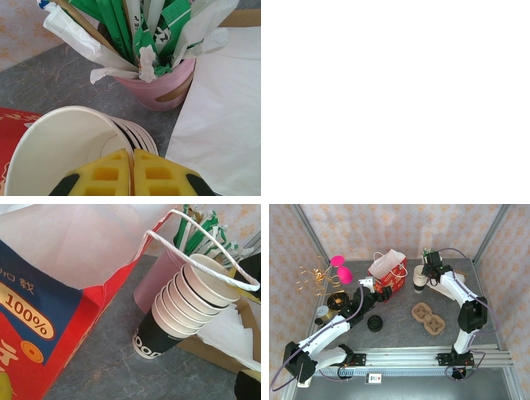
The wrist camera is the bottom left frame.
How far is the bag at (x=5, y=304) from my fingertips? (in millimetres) My estimate: 94 mm.
